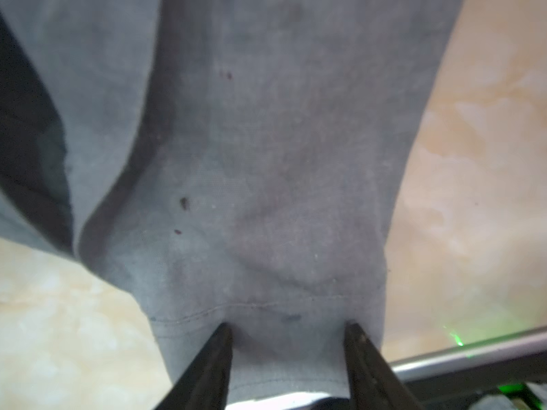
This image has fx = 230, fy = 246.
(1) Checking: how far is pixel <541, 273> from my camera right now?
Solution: About 97 millimeters
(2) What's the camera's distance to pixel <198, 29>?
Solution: About 62 millimeters
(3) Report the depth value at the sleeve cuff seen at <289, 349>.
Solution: About 91 millimeters
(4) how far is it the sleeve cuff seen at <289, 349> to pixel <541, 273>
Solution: About 118 millimeters
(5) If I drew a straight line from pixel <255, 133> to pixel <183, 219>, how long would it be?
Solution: About 37 millimeters
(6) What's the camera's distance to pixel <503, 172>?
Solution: About 85 millimeters
